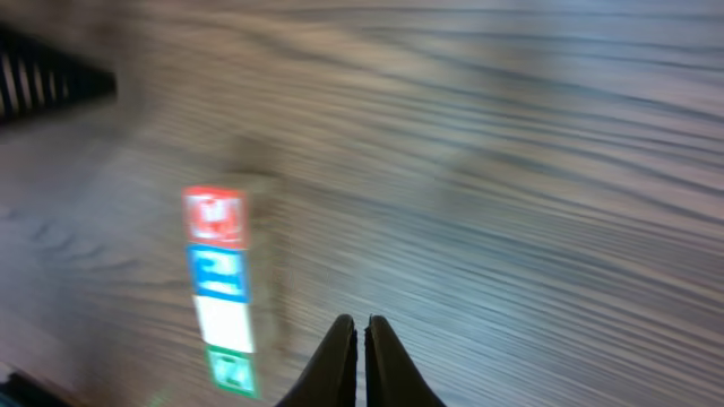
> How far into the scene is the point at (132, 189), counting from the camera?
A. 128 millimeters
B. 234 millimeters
B
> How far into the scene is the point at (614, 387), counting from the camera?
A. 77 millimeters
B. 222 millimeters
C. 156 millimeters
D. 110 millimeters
C
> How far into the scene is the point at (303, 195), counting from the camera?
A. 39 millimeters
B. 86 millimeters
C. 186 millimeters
C
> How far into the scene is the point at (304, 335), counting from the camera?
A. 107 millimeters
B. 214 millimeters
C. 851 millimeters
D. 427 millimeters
B
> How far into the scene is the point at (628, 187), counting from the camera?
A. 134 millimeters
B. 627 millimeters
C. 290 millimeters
A
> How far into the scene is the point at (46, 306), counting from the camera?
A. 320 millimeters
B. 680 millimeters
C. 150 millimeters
A
